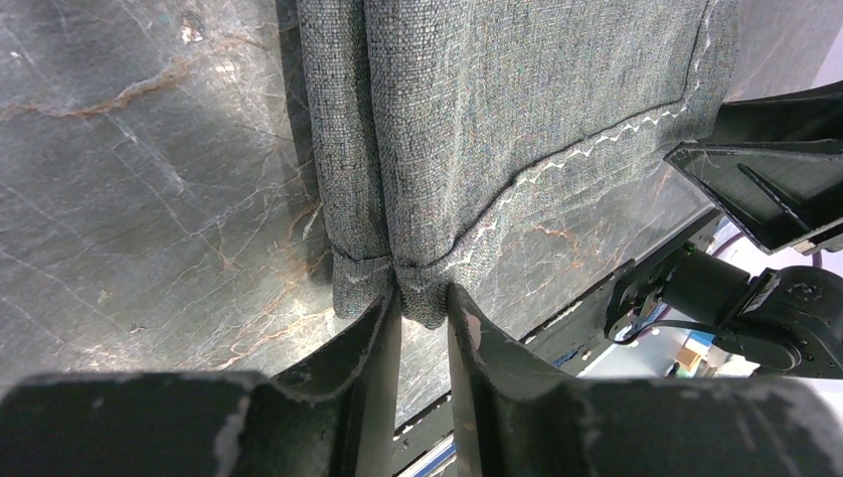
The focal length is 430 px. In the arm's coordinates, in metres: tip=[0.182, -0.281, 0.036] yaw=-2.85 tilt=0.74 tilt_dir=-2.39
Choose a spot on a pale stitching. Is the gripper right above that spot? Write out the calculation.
Pale stitching: at (522, 179)
Where the gripper would land: (422, 293)
Offset right in the picture: about 0.072 m
Offset up in the picture: about 0.015 m
Picture right, in the arm's axes = (cos(yaw), sin(yaw)) = (cos(-2.85), sin(-2.85)) = (-0.958, -0.287)
Picture up, in the arm's axes = (-sin(yaw), cos(yaw)) = (0.287, -0.958)
Move = offset right * picture right + offset up * picture up = 0.072 * (-0.958, -0.287) + 0.015 * (0.287, -0.958) = (-0.065, -0.035) m
Target = tip + move = (0.182, -0.281) + (-0.065, -0.035) = (0.117, -0.316) m
Length of the move = sqrt((-0.065)^2 + (-0.035)^2) = 0.074 m
Lined up (within 0.02 m)? 0.074 >= 0.02, so no
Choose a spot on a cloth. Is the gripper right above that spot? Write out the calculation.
Cloth: at (499, 106)
Where the gripper would land: (422, 293)
Offset right in the picture: about 0.055 m
Offset up in the picture: about 0.049 m
Picture right, in the arm's axes = (cos(yaw), sin(yaw)) = (cos(-2.85), sin(-2.85)) = (-0.958, -0.287)
Picture up, in the arm's axes = (-sin(yaw), cos(yaw)) = (0.287, -0.958)
Move = offset right * picture right + offset up * picture up = 0.055 * (-0.958, -0.287) + 0.049 * (0.287, -0.958) = (-0.039, -0.063) m
Target = tip + move = (0.182, -0.281) + (-0.039, -0.063) = (0.143, -0.344) m
Length of the move = sqrt((-0.039)^2 + (-0.063)^2) = 0.074 m
Lined up (within 0.02 m)? 0.074 >= 0.02, so no
